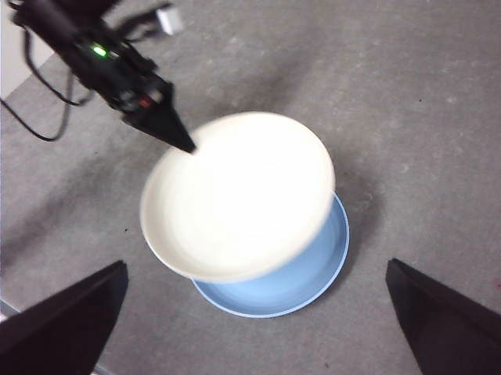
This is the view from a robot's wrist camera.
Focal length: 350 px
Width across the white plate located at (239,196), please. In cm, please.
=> Just about 19.5 cm.
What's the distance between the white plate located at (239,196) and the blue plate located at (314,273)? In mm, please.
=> Close to 125 mm.
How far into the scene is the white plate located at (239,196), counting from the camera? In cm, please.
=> Depth: 37.9 cm.
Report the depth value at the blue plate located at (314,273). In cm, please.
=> Roughly 40.4 cm.
